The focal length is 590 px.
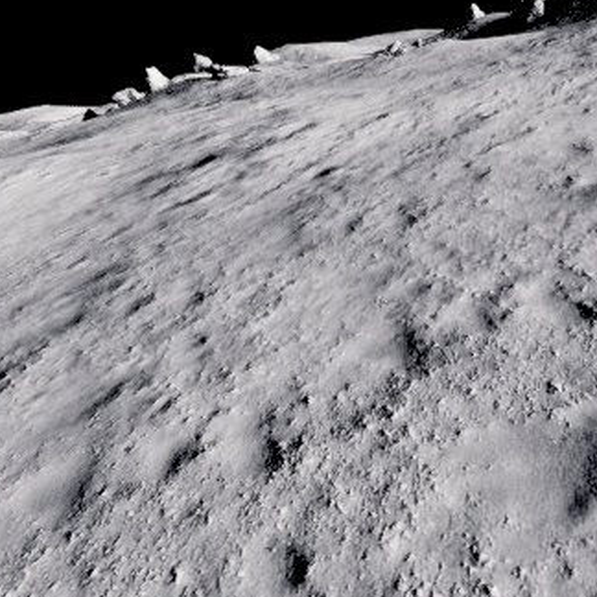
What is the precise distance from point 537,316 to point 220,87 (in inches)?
1527

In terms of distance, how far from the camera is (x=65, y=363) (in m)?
9.04

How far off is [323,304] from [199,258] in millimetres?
3543

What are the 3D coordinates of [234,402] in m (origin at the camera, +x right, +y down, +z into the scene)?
(-0.77, 1.22, 7.32)

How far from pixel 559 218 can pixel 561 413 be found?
4.55 metres

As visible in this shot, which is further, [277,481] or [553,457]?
[277,481]

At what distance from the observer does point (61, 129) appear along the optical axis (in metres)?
36.3

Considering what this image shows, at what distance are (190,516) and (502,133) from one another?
11682 millimetres

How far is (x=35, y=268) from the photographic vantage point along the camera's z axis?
1273 centimetres

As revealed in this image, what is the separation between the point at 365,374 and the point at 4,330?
6.85m

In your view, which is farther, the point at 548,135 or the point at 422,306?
the point at 548,135

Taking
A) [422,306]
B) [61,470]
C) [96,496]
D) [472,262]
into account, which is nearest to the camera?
[96,496]

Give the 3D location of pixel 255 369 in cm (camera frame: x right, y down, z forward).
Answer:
(-56, 89, 781)

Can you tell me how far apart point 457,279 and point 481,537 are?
167 inches

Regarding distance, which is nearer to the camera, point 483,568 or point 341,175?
point 483,568

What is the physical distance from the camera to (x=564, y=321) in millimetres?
7157

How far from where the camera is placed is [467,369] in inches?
269

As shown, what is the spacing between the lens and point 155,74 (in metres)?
70.4

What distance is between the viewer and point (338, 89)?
3018cm

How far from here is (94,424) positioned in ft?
24.9

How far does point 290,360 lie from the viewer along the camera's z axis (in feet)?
25.6

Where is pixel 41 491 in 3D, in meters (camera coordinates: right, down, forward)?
(-2.84, 2.09, 6.79)

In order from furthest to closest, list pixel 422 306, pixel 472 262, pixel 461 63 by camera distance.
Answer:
pixel 461 63, pixel 472 262, pixel 422 306
